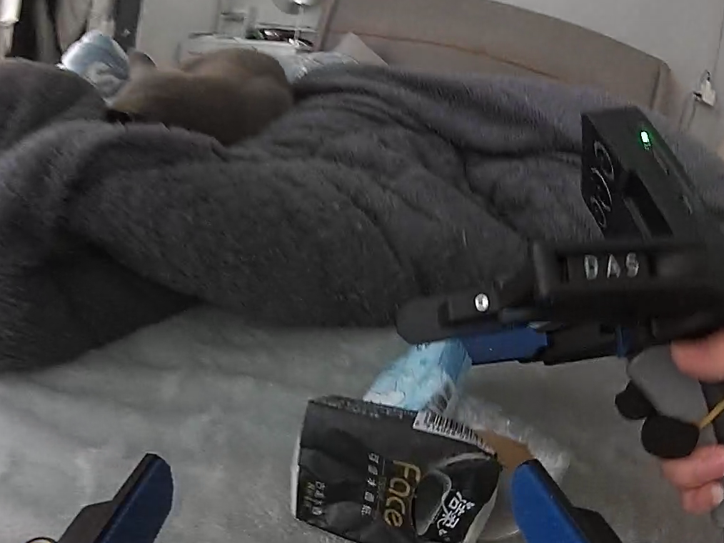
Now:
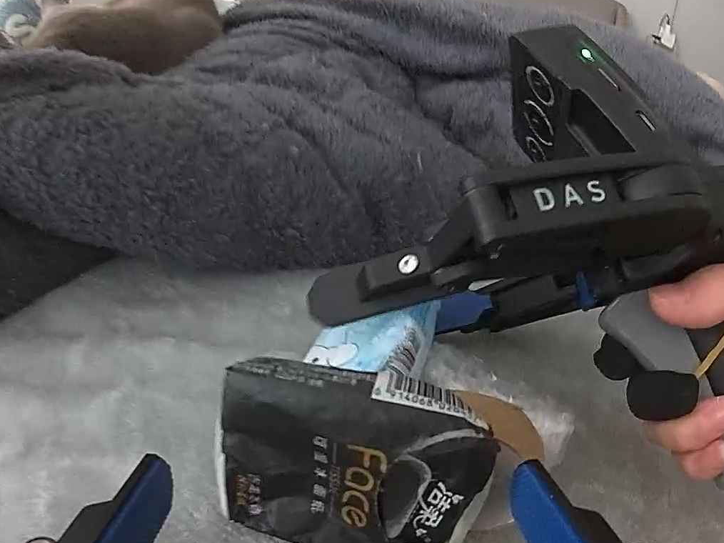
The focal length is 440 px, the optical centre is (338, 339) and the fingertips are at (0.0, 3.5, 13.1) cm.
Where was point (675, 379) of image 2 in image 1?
[679, 427]
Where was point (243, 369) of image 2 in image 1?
[320, 402]
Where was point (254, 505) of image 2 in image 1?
[317, 507]
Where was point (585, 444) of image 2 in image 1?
[583, 481]
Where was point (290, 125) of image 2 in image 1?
[355, 203]
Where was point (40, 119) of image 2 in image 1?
[156, 189]
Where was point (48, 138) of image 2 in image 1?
[163, 206]
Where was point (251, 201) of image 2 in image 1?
[323, 269]
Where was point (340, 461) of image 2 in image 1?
[387, 473]
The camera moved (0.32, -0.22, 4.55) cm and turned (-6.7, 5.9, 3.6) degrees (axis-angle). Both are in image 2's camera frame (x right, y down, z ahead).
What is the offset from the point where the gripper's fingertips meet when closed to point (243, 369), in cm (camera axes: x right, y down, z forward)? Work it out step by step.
Match in image 1: (320, 402)
Lens distortion: small
Without the rotation = (320, 402) rotated by (6.7, -5.9, -3.6) degrees = (277, 353)
Shift in x = 277 - 243 = 34 px
Pixels from centre = 277 - 338 = -61 px
Depth = (focal length * move right - pixels from centre * move ahead) / shift = (440 * 0.32 - (-61) * 4.55) / 34 = (140.8 - (-277.55)) / 34 = 418.35 / 34 = 12.3 cm
Right of the camera = (x - centre x) * depth / focal length = (243 - 338) * 12.3 / 440 = -2.7 cm
Down from the camera = (y - centre y) * depth / focal length = (369 - 339) * 12.3 / 440 = 0.8 cm
From the fingertips = (right, down, depth) - fingertips = (-2.7, 0.8, 12.3) - (0.0, 3.5, 13.1) = (-2.7, -2.7, -0.8) cm
Would the fingertips close on that exact spot? no
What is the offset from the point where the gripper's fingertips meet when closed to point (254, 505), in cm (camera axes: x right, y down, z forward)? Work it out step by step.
Match in image 1: (317, 507)
Lens distortion: small
Without the rotation = (317, 507) rotated by (6.7, -5.9, -3.6) degrees = (282, 454)
Shift in y = 454 - 505 = -51 px
Pixels from centre = 454 - 339 = 115 px
Depth = (focal length * move down - pixels from centre * move ahead) / shift = (440 * (-0.22) - 115 * 4.55) / (-51) = (-96.8 - 523.25) / (-51) = -620.05 / (-51) = 12.2 cm
Right of the camera: about -2.5 cm
Down from the camera: about 4.9 cm
From the fingertips = (right, down, depth) - fingertips = (-2.5, 4.9, 12.2) - (0.0, 3.5, 13.1) = (-2.5, 1.4, -0.9) cm
Would the fingertips close on that exact spot? maybe
